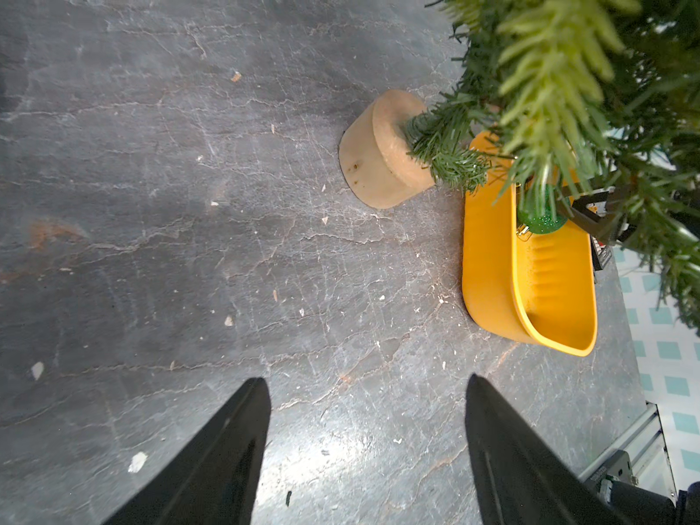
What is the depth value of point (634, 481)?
Roughly 0.431 m from the viewpoint.

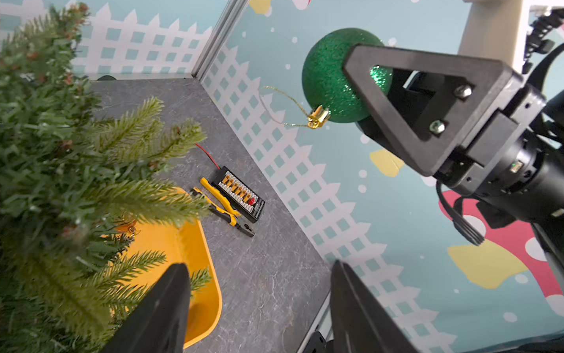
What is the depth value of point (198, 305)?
Roughly 0.469 m from the viewpoint.

